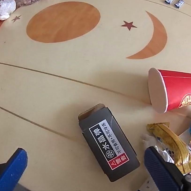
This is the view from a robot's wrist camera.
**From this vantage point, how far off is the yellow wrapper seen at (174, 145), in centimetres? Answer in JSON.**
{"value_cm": 14.4}

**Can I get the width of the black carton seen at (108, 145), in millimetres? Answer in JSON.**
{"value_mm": 51}

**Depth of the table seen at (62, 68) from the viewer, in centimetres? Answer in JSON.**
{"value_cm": 27.2}

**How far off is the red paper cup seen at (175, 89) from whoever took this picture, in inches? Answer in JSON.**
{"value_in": 6.9}

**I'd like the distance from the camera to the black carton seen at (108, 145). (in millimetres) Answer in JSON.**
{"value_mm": 192}

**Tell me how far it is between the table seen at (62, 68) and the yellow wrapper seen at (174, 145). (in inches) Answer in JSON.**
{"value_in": 9.2}

